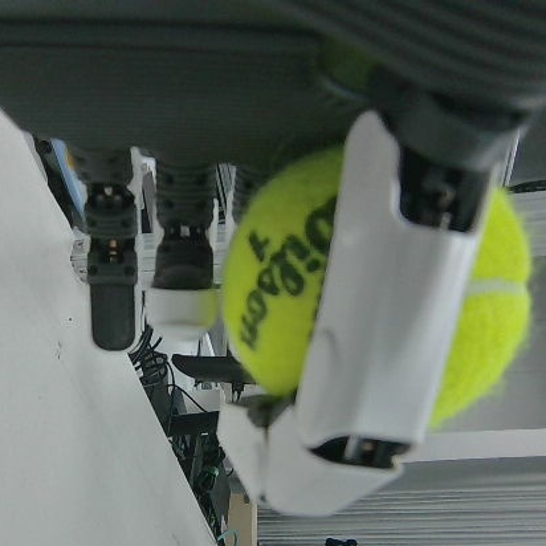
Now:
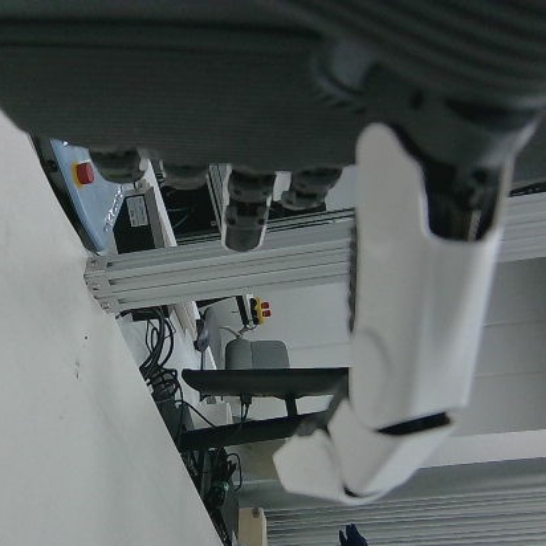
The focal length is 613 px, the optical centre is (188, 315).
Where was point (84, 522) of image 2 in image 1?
[60, 501]
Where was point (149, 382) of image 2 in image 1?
[138, 365]
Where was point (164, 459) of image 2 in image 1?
[150, 442]
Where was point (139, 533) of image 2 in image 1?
[119, 514]
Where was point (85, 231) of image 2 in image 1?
[78, 212]
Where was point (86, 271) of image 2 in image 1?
[73, 253]
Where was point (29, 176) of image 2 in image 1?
[16, 156]
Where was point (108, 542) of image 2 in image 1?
[84, 521]
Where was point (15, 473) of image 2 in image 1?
out of view
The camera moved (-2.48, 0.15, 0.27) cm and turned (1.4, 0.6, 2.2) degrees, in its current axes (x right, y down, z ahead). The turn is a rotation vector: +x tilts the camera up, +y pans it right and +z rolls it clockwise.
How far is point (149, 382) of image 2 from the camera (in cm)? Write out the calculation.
Match in image 1: (138, 365)
Lens distortion: small
Corrected for the turn = (138, 365) rotated by (-1.4, -0.6, -2.2) degrees = (134, 382)
Disparity in x = 134 - 149 = -15 px
Pixels from centre = 134 - 188 = -54 px
Depth = (focal length * move right - pixels from centre * move ahead) / disparity = (613 * (-2.48) - (-54) * 0.27) / (-15) = (-1520.24 - (-14.58)) / (-15) = -1505.66 / (-15) = 100.4 cm
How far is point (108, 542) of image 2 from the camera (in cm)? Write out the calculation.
Match in image 1: (84, 521)
Lens distortion: small
Corrected for the turn = (84, 521) rotated by (-1.4, -0.6, -2.2) degrees = (85, 542)
Disparity in x = 85 - 108 = -23 px
Pixels from centre = 85 - 188 = -103 px
Depth = (focal length * move right - pixels from centre * move ahead) / disparity = (613 * (-2.48) - (-103) * 0.27) / (-23) = (-1520.24 - (-27.81)) / (-23) = -1492.43 / (-23) = 64.9 cm
